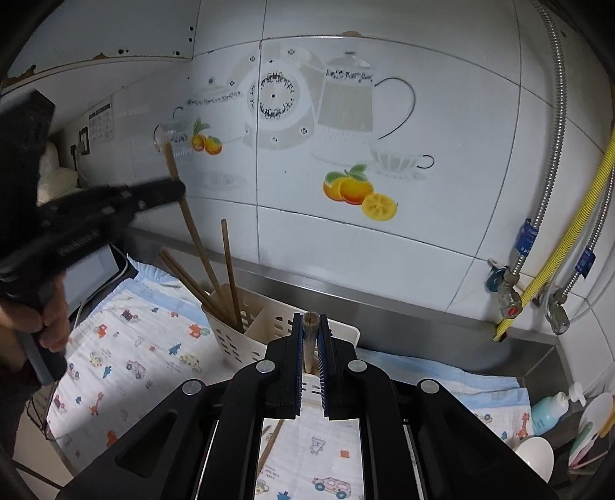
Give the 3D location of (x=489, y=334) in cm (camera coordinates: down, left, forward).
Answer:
(12.3, -31.2, 30.1)

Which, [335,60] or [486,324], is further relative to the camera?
[486,324]

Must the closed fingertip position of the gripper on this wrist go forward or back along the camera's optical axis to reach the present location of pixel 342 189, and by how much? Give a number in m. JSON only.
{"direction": "forward", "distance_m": 0.162}

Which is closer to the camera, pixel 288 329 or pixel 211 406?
pixel 211 406

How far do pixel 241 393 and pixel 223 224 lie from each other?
262 mm

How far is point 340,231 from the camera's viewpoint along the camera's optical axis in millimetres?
326

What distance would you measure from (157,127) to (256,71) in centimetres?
22.4

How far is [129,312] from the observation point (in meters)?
0.41

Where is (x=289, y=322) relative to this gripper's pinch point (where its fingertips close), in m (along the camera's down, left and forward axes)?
(0.046, 0.024, 0.183)

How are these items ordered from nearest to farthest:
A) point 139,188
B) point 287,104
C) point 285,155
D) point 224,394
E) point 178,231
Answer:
point 224,394 < point 139,188 < point 287,104 < point 285,155 < point 178,231

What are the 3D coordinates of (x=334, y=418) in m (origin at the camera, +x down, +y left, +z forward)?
(0.054, -0.010, 0.068)

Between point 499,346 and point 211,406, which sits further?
point 499,346

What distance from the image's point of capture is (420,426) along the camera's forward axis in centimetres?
5.3

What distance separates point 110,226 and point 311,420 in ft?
1.12

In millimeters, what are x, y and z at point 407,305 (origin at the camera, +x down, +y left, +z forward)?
(69, -160, 349)

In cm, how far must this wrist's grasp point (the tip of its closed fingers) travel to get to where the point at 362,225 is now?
21.3

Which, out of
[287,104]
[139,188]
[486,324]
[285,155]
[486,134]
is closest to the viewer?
[139,188]

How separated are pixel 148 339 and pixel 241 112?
43.1cm

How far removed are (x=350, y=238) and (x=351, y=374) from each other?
0.871 ft

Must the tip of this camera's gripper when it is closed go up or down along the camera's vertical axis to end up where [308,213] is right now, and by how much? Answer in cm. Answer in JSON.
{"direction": "up", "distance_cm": 10.3}

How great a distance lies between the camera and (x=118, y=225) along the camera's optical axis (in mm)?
99

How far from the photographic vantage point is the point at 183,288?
0.46m

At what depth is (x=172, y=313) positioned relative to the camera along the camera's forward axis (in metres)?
0.43

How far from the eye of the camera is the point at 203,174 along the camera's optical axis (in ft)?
1.13

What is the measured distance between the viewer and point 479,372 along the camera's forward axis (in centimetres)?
35.2

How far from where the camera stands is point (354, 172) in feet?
0.90
